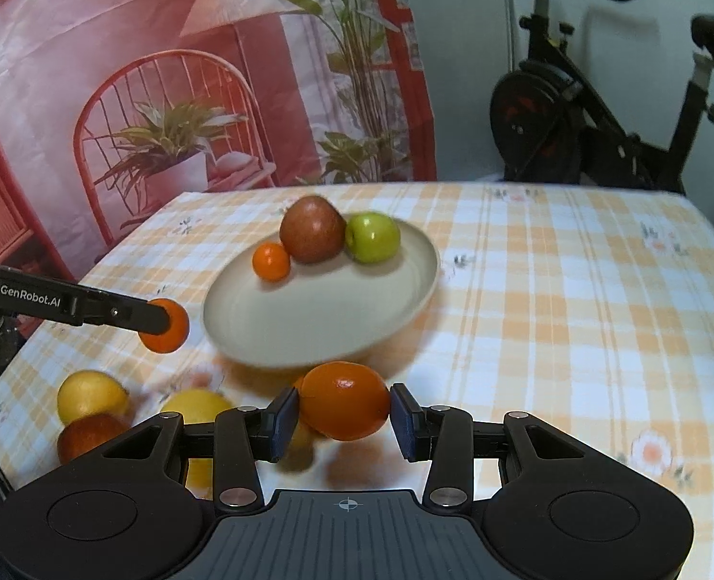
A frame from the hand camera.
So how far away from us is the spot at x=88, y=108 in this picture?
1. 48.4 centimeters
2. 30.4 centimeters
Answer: 1
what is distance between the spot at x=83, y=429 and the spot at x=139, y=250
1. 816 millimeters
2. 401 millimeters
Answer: 2
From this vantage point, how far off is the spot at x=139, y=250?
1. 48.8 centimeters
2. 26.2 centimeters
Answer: 1
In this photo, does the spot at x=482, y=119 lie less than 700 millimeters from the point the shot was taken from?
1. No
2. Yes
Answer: 1
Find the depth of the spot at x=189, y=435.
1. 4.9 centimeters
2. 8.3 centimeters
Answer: 2
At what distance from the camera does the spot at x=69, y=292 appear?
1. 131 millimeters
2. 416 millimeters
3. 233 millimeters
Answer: 1
